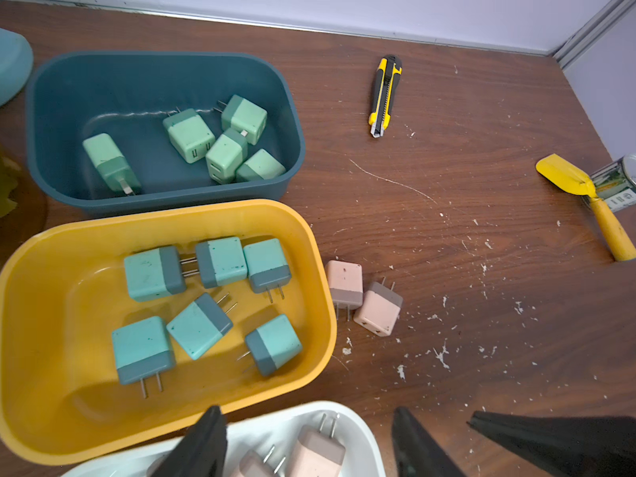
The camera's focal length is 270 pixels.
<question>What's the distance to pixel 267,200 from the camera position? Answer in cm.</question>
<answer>26.0</answer>
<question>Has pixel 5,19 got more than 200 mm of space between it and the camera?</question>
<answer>Yep.</answer>
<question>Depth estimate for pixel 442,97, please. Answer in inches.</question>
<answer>20.1</answer>
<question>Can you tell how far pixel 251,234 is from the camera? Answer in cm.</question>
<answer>29.7</answer>
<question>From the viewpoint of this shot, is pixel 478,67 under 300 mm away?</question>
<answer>Nope.</answer>
